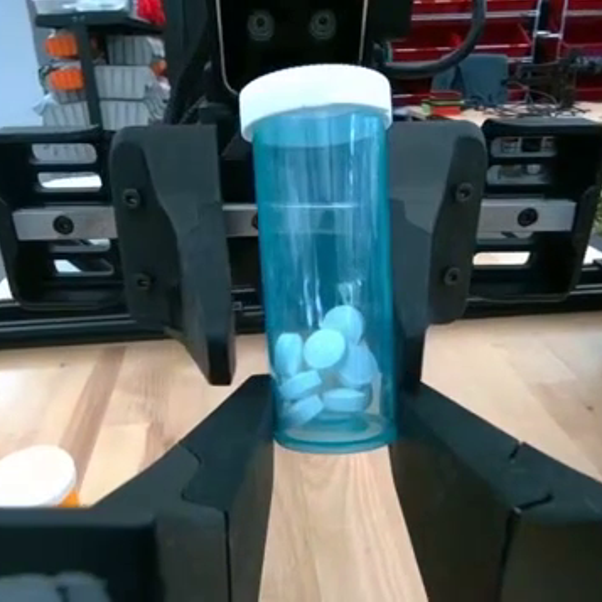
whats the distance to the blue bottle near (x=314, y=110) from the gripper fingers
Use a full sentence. Measured from the fingertips, the blue bottle near (x=314, y=110) is 5.4 centimetres away.
